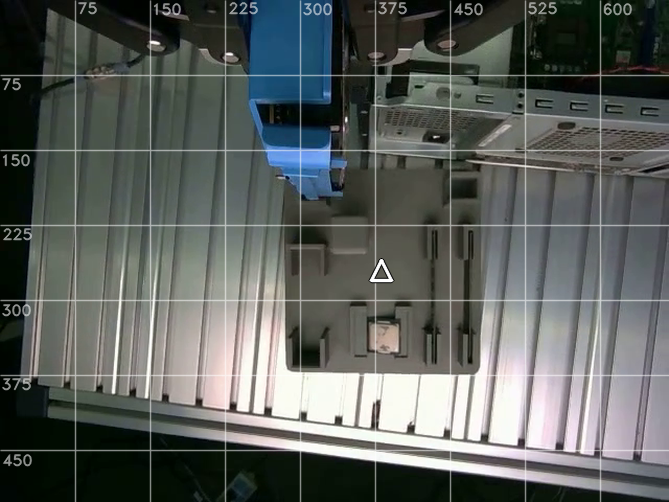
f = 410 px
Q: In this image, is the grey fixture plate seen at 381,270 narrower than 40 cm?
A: Yes.
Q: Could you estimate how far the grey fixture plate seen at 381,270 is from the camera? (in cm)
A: The camera is 44.0 cm from the grey fixture plate seen at 381,270.
